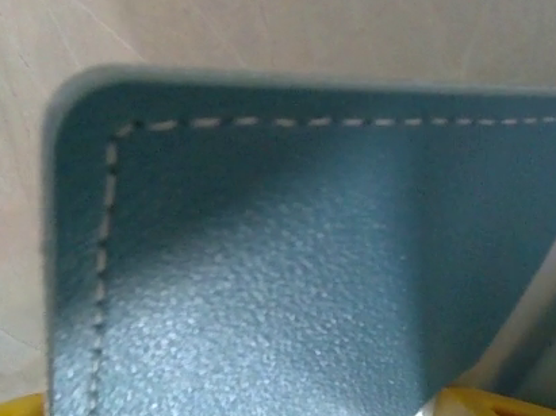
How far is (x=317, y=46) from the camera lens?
96 mm

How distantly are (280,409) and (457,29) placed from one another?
62 mm

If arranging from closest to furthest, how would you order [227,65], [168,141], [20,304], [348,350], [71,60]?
1. [168,141]
2. [348,350]
3. [227,65]
4. [71,60]
5. [20,304]

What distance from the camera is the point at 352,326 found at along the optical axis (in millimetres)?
71

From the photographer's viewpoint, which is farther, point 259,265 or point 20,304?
point 20,304

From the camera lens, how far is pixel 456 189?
6.7 centimetres

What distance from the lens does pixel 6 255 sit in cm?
18.5

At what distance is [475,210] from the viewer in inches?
2.76

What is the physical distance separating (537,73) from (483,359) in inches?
1.83

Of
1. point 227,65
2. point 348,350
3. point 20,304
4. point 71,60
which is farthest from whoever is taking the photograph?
point 20,304

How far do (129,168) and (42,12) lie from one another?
0.114 meters

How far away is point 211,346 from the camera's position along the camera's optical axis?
59 mm

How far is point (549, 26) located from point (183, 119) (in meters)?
0.058

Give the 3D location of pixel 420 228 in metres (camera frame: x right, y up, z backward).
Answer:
(0.017, -0.003, -0.067)

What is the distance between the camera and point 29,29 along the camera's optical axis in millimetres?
140

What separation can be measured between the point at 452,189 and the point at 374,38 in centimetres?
3.6

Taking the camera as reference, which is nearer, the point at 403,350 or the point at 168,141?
the point at 168,141

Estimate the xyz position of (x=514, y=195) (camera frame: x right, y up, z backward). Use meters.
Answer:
(0.031, 0.002, -0.072)

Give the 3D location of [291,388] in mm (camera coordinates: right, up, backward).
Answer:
(2, -24, -71)

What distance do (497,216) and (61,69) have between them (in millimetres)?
115

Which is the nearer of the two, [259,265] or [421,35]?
[259,265]

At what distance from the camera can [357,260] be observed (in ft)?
0.212

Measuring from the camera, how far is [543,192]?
7.4cm
